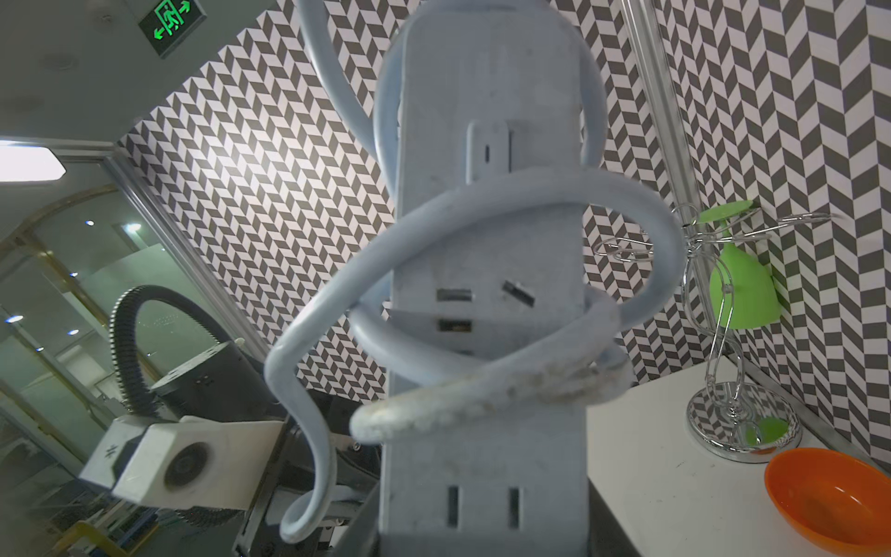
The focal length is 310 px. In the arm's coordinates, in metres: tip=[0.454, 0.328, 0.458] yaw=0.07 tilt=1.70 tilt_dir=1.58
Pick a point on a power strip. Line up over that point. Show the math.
Power strip: pixel (487, 255)
Where the gripper would land: (474, 467)
Offset right in the image ~ 0.029 m
Offset up in the image ~ -0.001 m
Image right, in the arm's axes = (cos(yaw), sin(yaw)) = (cos(0.07), sin(0.07)) = (0.998, 0.070)
Image up, in the arm's axes = (-sin(yaw), cos(yaw)) = (-0.070, 0.998)
Move = offset right * image right + offset up * image up = 0.029 * (0.998, 0.070) + (-0.001) * (-0.070, 0.998) = (0.029, 0.001) m
New position = tip + move = (0.454, 0.328) + (0.029, 0.001) = (0.483, 0.329) m
Length of the move = sqrt(0.029**2 + 0.001**2) = 0.029 m
Lined up before the move (within 0.02 m)? 0.029 >= 0.02, so no
